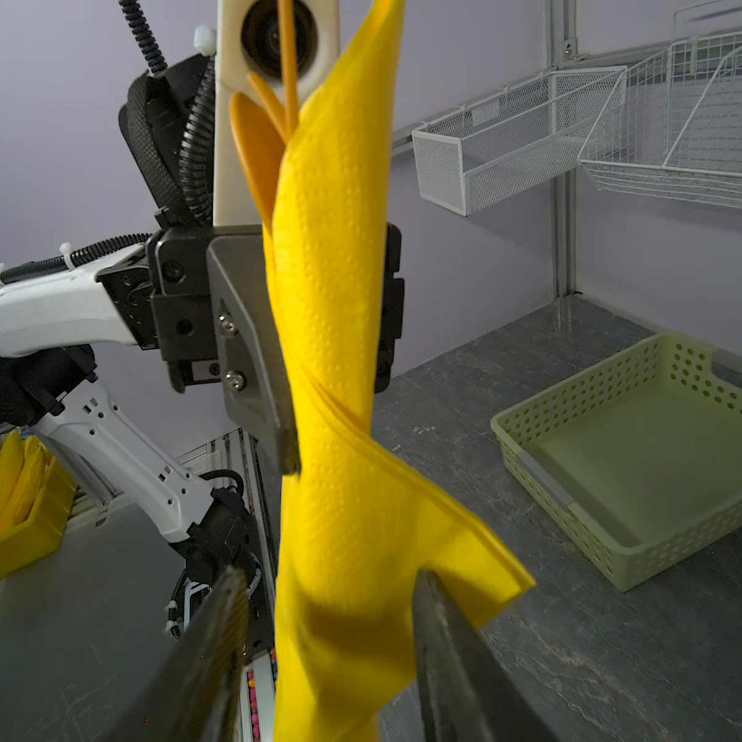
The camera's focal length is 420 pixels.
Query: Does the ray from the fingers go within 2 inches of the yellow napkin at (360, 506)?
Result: Yes.
